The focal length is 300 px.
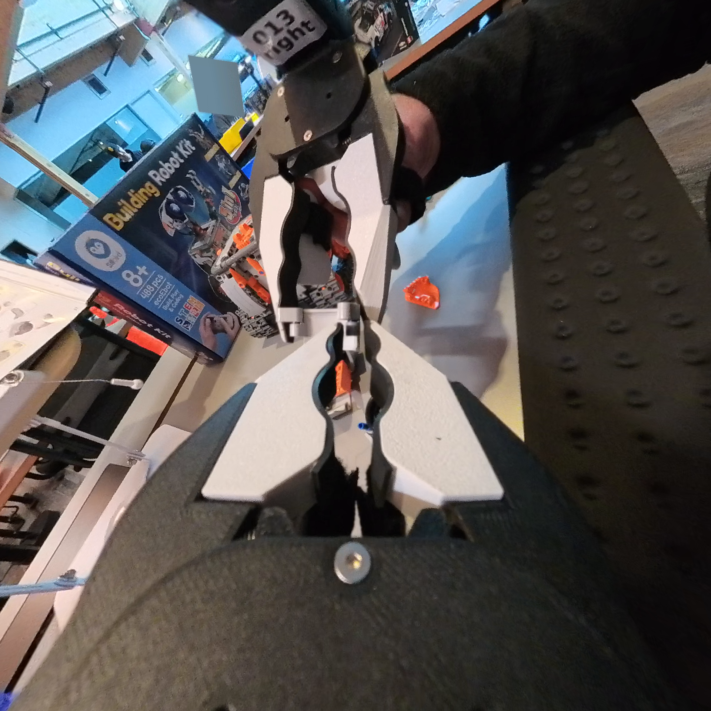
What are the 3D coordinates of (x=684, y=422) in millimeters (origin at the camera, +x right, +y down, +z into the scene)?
(142, 29, 129)

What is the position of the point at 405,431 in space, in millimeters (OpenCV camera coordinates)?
(13, 20, 78)

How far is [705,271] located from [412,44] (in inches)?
67.84

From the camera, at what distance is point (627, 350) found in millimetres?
154

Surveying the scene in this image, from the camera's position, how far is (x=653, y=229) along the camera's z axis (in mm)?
181

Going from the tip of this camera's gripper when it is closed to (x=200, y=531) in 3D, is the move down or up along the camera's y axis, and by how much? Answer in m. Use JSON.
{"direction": "down", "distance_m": 0.049}

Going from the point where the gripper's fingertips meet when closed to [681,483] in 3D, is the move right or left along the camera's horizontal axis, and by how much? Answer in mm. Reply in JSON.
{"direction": "right", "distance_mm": 131}

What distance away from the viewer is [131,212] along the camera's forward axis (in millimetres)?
372

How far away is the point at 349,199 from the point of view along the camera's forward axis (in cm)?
15.6

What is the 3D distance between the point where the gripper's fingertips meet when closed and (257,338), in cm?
32.1

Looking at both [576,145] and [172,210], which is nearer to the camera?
[576,145]

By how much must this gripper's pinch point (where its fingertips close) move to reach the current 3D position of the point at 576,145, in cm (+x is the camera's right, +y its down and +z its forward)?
(18.8, -16.3, 10.3)

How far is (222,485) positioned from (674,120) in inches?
75.84

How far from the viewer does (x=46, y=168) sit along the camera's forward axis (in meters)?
4.623

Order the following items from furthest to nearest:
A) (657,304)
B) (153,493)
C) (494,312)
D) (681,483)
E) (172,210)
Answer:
(172,210)
(494,312)
(657,304)
(681,483)
(153,493)

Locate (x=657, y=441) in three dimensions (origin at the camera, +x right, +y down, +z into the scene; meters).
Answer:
(0.132, 0.038, 0.130)

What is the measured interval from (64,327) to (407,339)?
0.342m

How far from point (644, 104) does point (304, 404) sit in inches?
83.03

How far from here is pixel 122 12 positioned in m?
4.800

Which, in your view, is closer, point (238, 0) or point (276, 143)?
point (238, 0)

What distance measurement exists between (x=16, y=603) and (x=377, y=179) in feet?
2.295

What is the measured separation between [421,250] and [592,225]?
156mm

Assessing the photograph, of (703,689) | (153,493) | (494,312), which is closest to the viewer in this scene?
(153,493)

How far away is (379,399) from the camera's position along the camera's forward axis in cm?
10.6

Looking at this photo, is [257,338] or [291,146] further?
[257,338]

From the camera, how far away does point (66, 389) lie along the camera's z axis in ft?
3.918

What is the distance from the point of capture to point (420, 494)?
6.5cm
